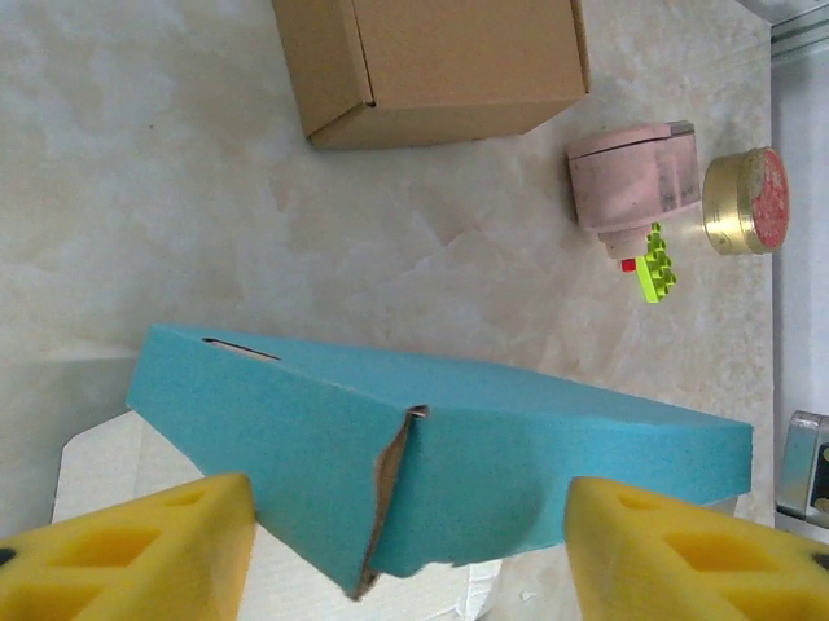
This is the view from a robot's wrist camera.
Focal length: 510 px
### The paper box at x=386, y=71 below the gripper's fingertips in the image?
No.

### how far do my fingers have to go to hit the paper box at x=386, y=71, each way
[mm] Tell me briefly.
Shift 9 mm to the left, 70 mm up and 148 mm forward.

